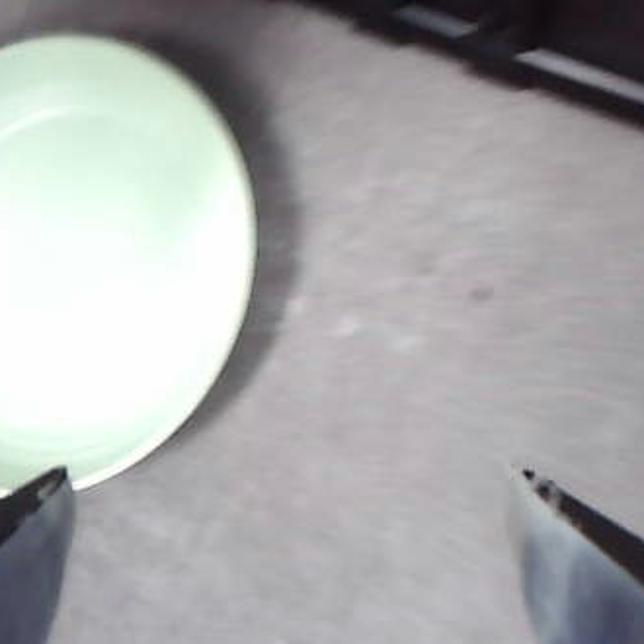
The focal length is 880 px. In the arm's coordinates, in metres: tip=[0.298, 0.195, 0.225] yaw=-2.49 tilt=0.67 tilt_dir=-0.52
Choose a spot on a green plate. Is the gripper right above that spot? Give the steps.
Green plate: pixel (49, 254)
Where the gripper would land: (464, 517)
Error right in the image ≈ -0.182 m
Error up in the image ≈ 0.116 m
Image right, in the arm's axes = (cos(yaw), sin(yaw)) = (cos(-2.49), sin(-2.49)) = (-0.795, -0.606)
Image up, in the arm's axes = (-sin(yaw), cos(yaw)) = (0.606, -0.795)
Move = error right * image right + error up * image up = -0.182 * (-0.795, -0.606) + 0.116 * (0.606, -0.795) = (0.215, 0.018) m
Goal = tip + move = (0.298, 0.195) + (0.215, 0.018) = (0.513, 0.213) m
Distance to move = sqrt(0.215^2 + 0.018^2) = 0.216 m
Lined up (within 0.02 m)? 0.216 >= 0.02, so no
